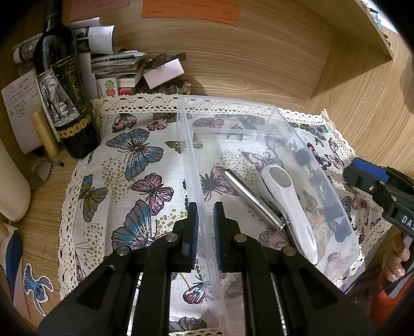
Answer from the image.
depth of the spot at (x=255, y=118)
No need to be exact.
Answer: From where the picture was taken, the spot at (x=255, y=118) is about 255 millimetres away.
By how much does the camera's distance to the spot at (x=336, y=212) exceed its distance to the spot at (x=147, y=253)? No need to be exact.
Answer: The extra depth of the spot at (x=336, y=212) over the spot at (x=147, y=253) is 75 millimetres.
ok so the spot at (x=317, y=72) and the spot at (x=188, y=47), which one is further away from the camera in this shot
Answer: Comparing the spot at (x=317, y=72) with the spot at (x=188, y=47), the object at greater depth is the spot at (x=317, y=72).
depth from camera for the spot at (x=216, y=277)
No need to be exact.
Answer: The distance between the camera and the spot at (x=216, y=277) comes out to 81 millimetres.
For this image, determine the depth of the spot at (x=134, y=205). No need to be exact.
Answer: Relative to the camera, the spot at (x=134, y=205) sits at a depth of 169 millimetres.
Work out how far the spot at (x=216, y=277) is from the spot at (x=336, y=212). No need to be exact.
Answer: The real-world distance between the spot at (x=216, y=277) and the spot at (x=336, y=212) is approximately 161 millimetres.
